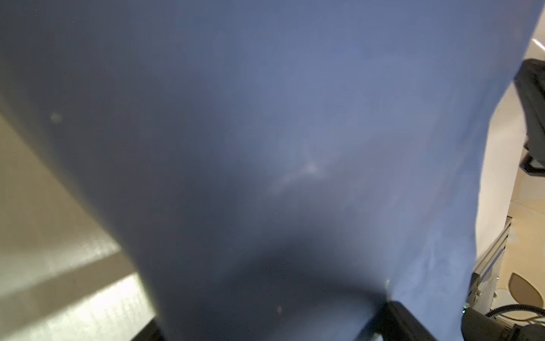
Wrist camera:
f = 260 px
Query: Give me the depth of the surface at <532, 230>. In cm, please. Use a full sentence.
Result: The surface at <532, 230> sits 53.8 centimeters from the camera.
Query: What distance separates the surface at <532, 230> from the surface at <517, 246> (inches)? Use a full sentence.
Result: The surface at <532, 230> and the surface at <517, 246> sit about 2.1 inches from each other.
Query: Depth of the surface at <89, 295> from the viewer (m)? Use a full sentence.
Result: The depth of the surface at <89, 295> is 0.102 meters.
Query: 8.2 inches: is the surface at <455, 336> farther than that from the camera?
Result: No.
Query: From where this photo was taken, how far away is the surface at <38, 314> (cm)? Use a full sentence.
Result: In camera coordinates, the surface at <38, 314> has a depth of 9.4 centimeters.
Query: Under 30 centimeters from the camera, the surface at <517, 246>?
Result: No.
